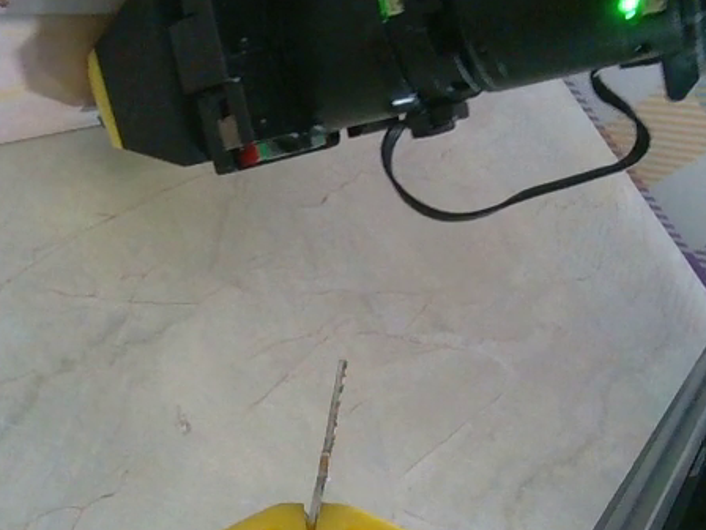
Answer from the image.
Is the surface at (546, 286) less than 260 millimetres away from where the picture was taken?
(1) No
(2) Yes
1

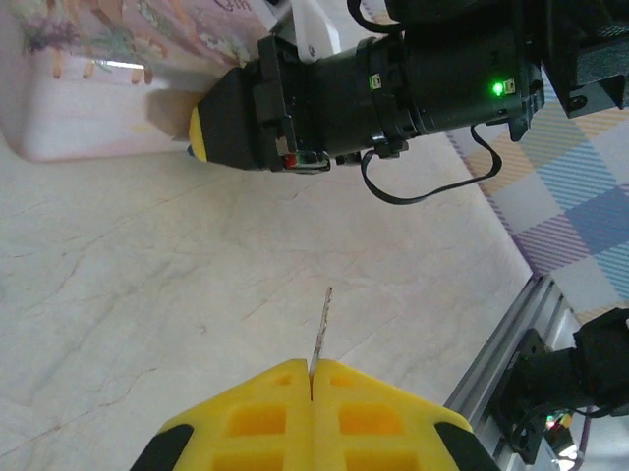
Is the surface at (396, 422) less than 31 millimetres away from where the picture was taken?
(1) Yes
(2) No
2

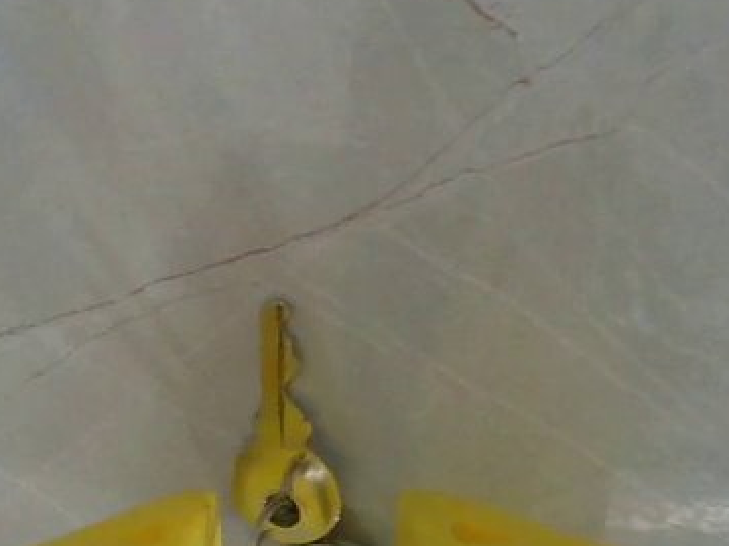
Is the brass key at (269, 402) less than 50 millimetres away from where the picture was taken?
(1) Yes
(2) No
2

